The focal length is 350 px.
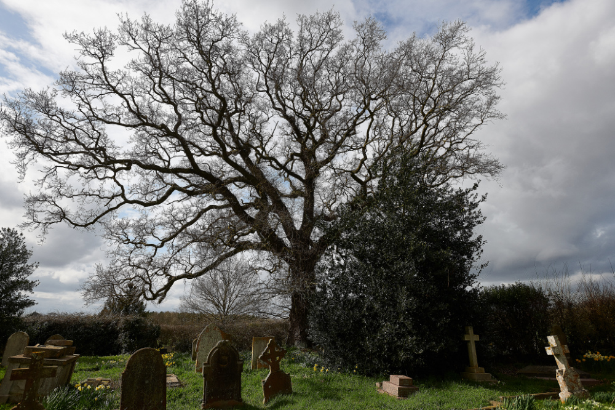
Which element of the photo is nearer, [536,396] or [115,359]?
[536,396]

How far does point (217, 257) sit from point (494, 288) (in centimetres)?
1006

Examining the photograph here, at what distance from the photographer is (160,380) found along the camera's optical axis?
19.4 ft

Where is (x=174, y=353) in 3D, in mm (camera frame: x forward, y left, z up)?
(12695, 4833, -5394)

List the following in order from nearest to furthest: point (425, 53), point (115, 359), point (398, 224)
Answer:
point (398, 224)
point (115, 359)
point (425, 53)

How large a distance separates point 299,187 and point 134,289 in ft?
23.8

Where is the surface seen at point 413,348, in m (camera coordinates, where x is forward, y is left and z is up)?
(7.69, -2.34, -3.17)

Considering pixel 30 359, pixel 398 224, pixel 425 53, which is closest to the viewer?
pixel 30 359

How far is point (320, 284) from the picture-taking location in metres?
10.4

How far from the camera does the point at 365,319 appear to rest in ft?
29.0

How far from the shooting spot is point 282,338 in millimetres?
14844

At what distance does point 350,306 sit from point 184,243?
6997 millimetres

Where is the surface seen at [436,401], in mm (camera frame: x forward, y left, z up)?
(6273, -2333, -3541)

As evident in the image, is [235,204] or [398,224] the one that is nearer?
[398,224]

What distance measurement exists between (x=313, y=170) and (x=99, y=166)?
26.9ft

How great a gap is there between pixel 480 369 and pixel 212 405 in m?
5.97

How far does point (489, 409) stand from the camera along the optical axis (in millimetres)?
5789

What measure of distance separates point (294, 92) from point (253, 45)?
2389mm

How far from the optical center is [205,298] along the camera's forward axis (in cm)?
1395

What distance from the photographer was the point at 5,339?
12.3 meters

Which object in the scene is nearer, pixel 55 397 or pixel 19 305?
pixel 55 397

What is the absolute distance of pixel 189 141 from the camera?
46.2 ft

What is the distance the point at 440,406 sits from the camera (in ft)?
19.8
